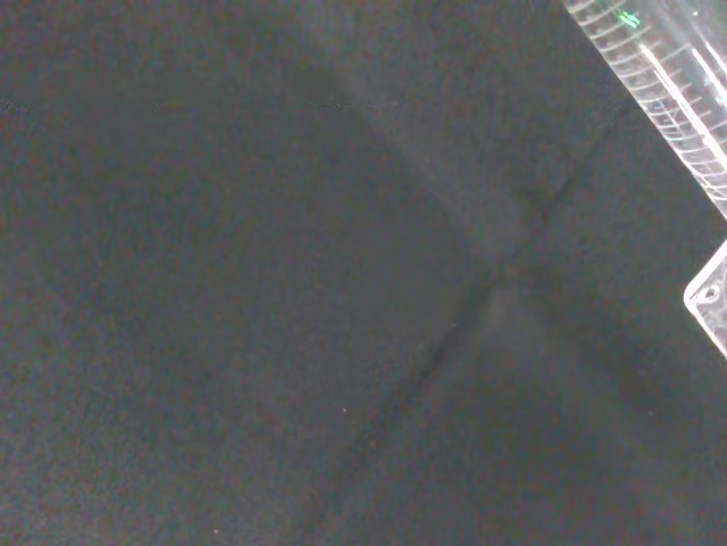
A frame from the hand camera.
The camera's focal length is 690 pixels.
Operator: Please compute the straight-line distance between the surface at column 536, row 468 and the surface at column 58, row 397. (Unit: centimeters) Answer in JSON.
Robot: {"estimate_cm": 21.1}
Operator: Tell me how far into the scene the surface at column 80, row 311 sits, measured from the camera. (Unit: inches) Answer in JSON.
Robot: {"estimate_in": 9.2}
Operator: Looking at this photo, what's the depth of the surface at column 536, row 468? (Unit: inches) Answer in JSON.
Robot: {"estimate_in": 12.9}
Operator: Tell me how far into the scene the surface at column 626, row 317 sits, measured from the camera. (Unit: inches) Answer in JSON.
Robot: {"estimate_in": 13.8}
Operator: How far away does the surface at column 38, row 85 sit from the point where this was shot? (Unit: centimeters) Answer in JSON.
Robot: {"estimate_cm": 22.5}
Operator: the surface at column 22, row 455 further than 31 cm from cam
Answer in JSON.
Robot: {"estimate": false}
